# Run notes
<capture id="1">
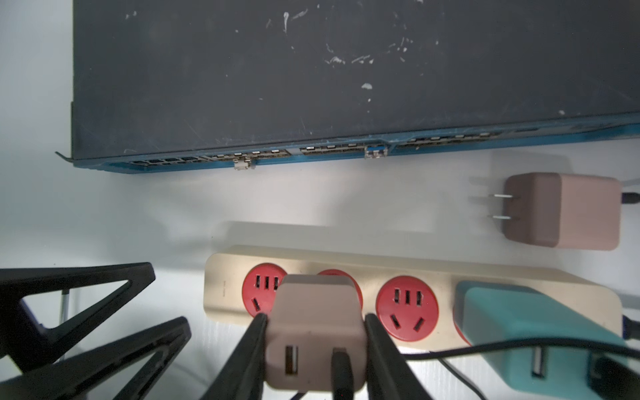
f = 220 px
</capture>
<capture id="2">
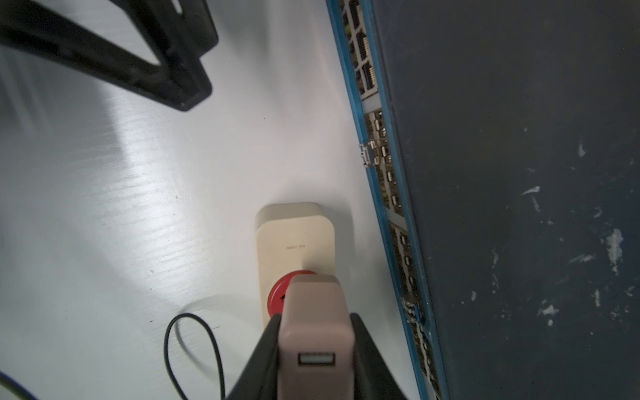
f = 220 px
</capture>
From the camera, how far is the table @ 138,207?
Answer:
13.7 centimeters
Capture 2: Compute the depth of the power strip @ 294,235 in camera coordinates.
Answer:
12.4 centimeters
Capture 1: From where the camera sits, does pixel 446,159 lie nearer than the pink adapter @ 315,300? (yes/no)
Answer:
no
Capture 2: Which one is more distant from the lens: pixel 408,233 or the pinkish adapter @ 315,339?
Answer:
pixel 408,233
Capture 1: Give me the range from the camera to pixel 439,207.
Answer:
16.5 centimeters
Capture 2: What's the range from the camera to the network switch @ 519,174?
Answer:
12.5 centimeters
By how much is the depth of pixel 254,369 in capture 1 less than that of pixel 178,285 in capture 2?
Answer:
7.7 centimeters
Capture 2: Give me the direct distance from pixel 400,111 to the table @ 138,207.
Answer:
15.8 centimeters
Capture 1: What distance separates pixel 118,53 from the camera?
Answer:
16.1 centimeters
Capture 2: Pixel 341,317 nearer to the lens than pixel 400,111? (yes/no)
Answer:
yes
